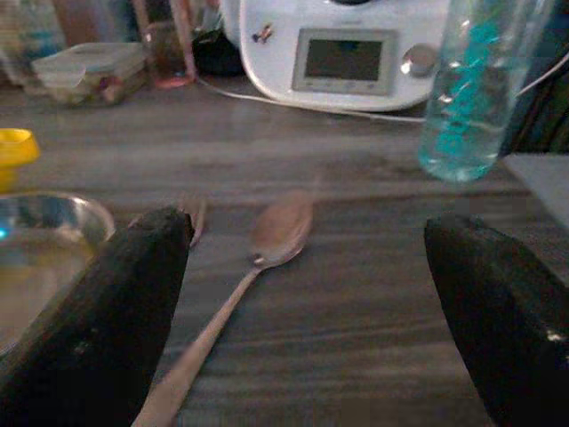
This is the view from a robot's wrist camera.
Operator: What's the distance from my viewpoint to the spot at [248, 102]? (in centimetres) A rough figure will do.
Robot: About 50 cm.
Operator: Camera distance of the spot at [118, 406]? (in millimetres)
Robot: 63 mm, roughly.
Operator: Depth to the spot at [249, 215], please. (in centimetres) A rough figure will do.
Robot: Depth: 28 cm.
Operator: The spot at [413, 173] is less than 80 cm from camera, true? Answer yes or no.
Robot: Yes
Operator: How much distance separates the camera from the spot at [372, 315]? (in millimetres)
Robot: 200 mm from the camera.
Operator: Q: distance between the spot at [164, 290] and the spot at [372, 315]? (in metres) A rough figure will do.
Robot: My estimate is 0.15 m.
